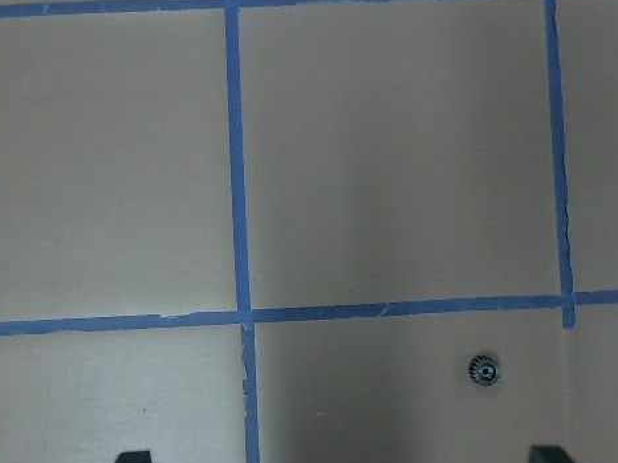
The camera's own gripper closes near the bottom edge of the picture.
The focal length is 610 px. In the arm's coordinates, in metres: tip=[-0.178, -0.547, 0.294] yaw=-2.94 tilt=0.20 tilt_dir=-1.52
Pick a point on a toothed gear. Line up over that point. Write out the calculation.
Toothed gear: pixel (484, 370)
Spot straight below the gripper: (298, 352)
Error right in the image: about 0.139 m
Error up in the image: about -0.017 m
Image right, in the arm's axes = (cos(yaw), sin(yaw)) = (cos(-2.94), sin(-2.94)) = (-0.980, -0.200)
Image up, in the arm's axes = (-sin(yaw), cos(yaw)) = (0.200, -0.980)
Move = error right * image right + error up * image up = 0.139 * (-0.980, -0.200) + (-0.017) * (0.200, -0.980) = (-0.140, -0.011) m
New position = tip + move = (-0.178, -0.547) + (-0.140, -0.011) = (-0.318, -0.558) m
Distance to move = sqrt((-0.140)^2 + (-0.011)^2) = 0.140 m
Lined up before the move (within 0.02 m)? 0.140 >= 0.02, so no
